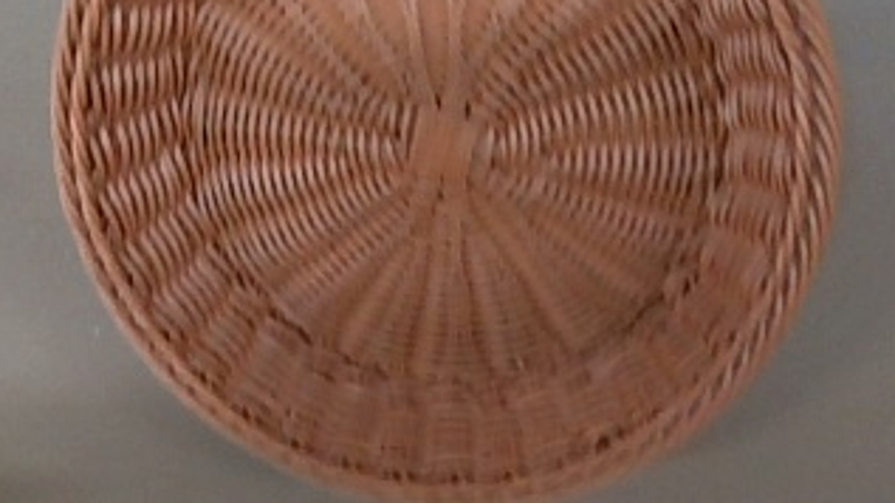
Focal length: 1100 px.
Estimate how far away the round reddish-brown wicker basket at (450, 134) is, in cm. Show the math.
Actual size ≈ 28.5 cm
Edge pixels: (55, 114), (837, 114)
Size in the image = 837 - 55 = 782 px
Depth = focal length * actual size / size in the image = 1100 * 28.5 / 782 = 40.1 cm
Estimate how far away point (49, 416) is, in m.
0.532
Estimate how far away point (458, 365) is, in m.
0.487
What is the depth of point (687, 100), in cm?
42.8
